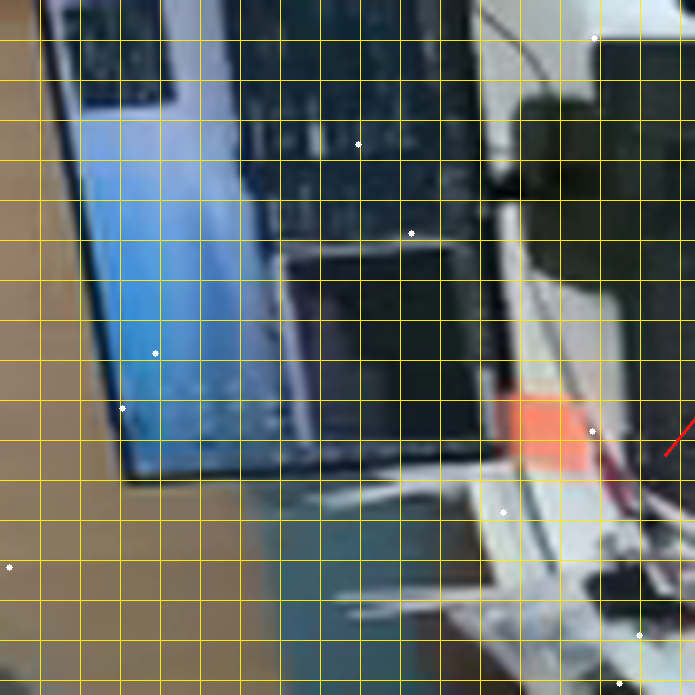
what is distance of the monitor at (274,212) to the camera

approx. 3.6ft

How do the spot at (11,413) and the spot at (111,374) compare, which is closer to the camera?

the spot at (111,374)

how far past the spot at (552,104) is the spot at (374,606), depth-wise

approx. 1.4ft

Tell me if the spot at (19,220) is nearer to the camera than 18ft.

yes

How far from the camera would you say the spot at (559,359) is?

approx. 4.2ft

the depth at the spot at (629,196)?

approx. 3.4ft

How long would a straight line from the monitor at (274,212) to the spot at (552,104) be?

approx. 0.8ft

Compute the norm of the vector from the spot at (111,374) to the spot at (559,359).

approx. 1.3ft

